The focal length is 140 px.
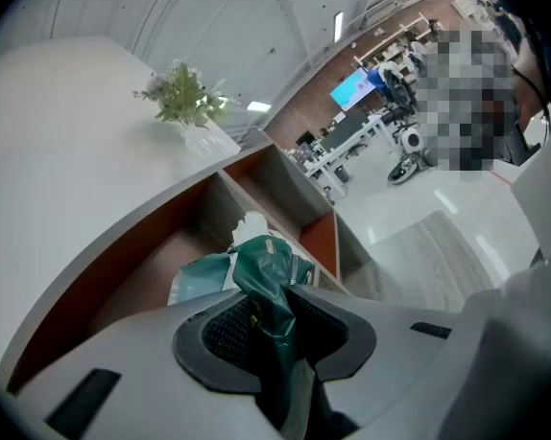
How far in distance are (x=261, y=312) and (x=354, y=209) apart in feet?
7.486

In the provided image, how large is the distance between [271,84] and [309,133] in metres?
1.954

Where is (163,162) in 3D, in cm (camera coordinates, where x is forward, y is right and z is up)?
(26.0, -25.0, 12.9)

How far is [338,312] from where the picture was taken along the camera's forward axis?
6.7cm

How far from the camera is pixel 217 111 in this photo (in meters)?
0.318

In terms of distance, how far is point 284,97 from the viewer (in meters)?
3.837

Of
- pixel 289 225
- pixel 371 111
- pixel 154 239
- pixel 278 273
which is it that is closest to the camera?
pixel 278 273

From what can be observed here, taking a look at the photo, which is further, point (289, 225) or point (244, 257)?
point (289, 225)

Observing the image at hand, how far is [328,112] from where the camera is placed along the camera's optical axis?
149.88 inches

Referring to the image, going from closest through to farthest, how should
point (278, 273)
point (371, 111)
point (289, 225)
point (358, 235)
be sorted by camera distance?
1. point (278, 273)
2. point (289, 225)
3. point (358, 235)
4. point (371, 111)

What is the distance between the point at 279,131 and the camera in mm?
4513

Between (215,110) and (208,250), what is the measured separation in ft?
1.183

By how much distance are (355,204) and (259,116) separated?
4.018m

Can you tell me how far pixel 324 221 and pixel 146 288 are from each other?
439 mm

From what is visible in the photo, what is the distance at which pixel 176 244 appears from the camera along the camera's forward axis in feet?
0.690

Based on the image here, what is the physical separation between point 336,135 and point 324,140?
196 mm

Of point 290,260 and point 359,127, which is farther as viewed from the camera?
point 359,127

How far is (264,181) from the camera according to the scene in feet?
1.470

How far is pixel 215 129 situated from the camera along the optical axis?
17.66 inches

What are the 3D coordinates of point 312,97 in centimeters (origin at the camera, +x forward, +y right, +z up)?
(369.3, 121.9, 387.0)

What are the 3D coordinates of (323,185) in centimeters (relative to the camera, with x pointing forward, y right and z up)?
(315.3, 107.6, 77.5)

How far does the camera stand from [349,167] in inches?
127.35

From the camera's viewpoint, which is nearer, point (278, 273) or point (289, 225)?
point (278, 273)
